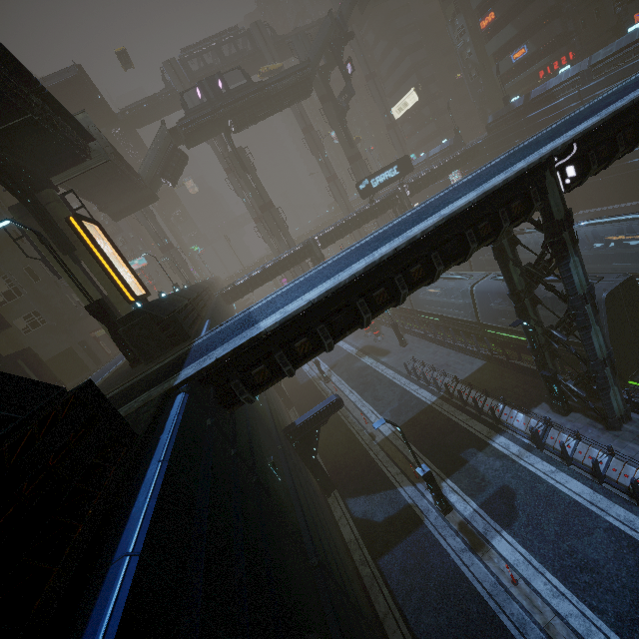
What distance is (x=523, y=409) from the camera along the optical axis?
16.9m

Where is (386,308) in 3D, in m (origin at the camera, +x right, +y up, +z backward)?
(2.02, 0.34, -9.59)

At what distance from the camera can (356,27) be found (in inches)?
2223

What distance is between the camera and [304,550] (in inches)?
340

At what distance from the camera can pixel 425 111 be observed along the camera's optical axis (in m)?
62.1

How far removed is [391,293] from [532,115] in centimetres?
3992

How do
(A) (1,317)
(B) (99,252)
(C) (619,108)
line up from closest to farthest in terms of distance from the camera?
(C) (619,108) < (B) (99,252) < (A) (1,317)

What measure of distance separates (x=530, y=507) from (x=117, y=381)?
17.0 m

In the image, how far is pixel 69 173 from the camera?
1903 cm

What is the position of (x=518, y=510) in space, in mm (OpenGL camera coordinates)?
(7988, -7667, -12812)

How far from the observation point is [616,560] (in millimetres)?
10156

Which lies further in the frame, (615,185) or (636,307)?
(615,185)

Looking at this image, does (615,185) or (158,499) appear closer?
(158,499)

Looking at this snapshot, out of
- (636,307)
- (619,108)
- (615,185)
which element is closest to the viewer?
(619,108)

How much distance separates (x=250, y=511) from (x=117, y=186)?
3680 cm

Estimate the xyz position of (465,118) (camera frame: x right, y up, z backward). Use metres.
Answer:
(29.19, 40.14, -63.75)

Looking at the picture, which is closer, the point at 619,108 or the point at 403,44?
the point at 619,108

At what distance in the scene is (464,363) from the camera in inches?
895

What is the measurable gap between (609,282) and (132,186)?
140 ft

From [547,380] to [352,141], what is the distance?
44.7 metres

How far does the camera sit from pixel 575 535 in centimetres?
1122

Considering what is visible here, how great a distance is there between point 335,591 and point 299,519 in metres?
2.27

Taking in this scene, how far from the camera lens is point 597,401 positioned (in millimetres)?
15172
